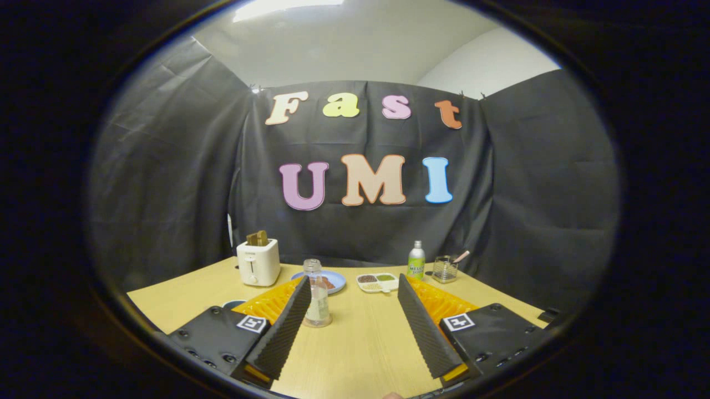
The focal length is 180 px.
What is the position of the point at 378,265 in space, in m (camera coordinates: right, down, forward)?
(0.112, 0.383, 0.984)

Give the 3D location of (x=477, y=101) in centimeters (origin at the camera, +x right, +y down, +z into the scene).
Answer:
(91.4, -93.5, 94.1)

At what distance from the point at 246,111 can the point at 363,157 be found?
104.3cm

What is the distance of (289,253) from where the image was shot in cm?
101.4

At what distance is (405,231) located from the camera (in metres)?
0.980

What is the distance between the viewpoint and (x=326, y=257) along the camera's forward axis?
1006 mm

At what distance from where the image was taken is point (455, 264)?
0.591 meters

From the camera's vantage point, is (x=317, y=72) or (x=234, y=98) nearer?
(x=234, y=98)

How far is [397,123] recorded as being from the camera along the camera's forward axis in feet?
3.302

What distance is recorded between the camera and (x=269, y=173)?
40.07 inches

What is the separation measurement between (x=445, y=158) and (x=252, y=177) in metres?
1.217

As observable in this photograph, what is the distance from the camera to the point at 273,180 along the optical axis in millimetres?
1019

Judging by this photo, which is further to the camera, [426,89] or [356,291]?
[426,89]

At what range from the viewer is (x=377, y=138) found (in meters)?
1.006

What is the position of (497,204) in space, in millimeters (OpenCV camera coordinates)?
(847, -13, 881)

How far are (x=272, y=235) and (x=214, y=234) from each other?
0.381 metres

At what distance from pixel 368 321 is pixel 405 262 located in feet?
2.087

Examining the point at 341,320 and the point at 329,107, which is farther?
the point at 329,107

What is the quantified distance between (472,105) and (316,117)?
1150mm

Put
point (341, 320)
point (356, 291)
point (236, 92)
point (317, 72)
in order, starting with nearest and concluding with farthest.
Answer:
point (341, 320) < point (356, 291) < point (236, 92) < point (317, 72)

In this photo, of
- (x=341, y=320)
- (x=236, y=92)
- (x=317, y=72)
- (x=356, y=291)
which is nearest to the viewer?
(x=341, y=320)

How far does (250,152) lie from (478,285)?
147.3 cm

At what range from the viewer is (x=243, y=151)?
39.53 inches
